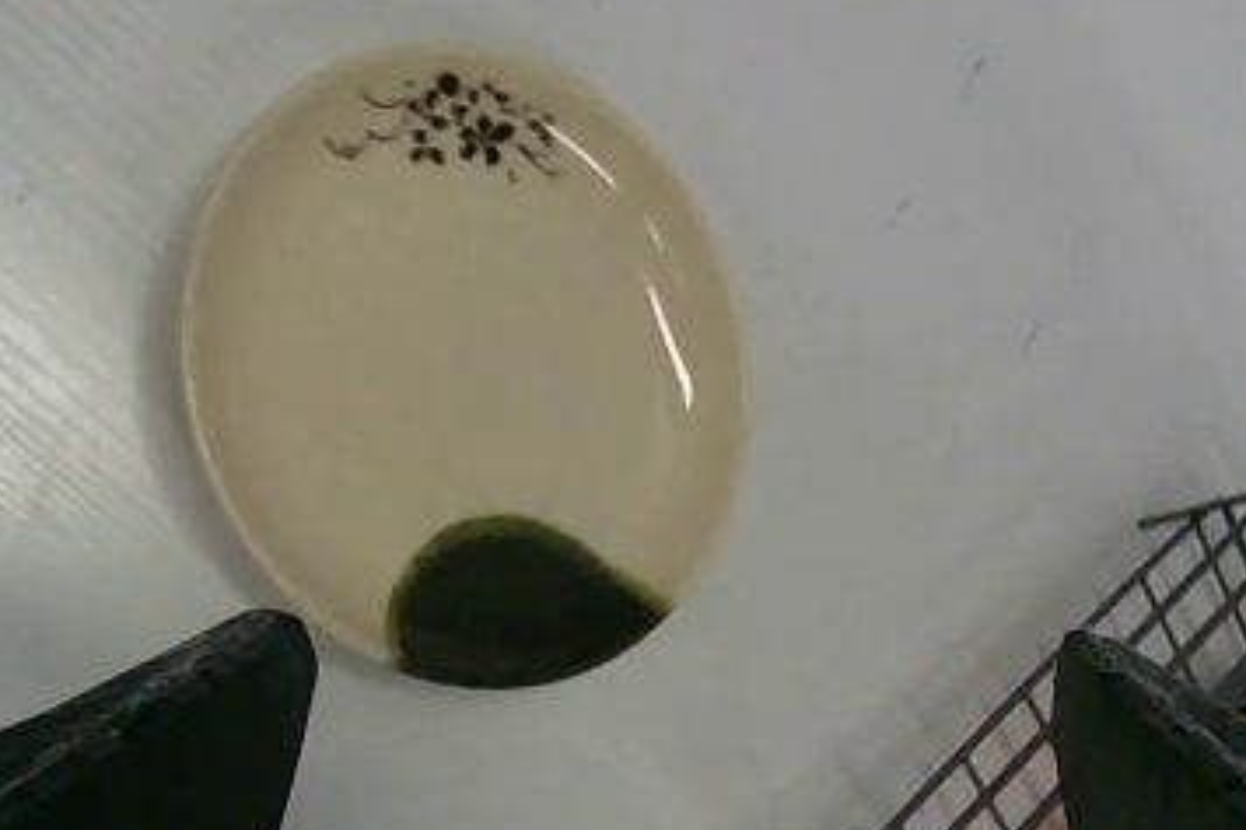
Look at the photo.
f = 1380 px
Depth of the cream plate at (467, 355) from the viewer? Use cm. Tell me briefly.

The cream plate at (467, 355) has a depth from the camera of 33.9 cm.

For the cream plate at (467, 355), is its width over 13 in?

No.

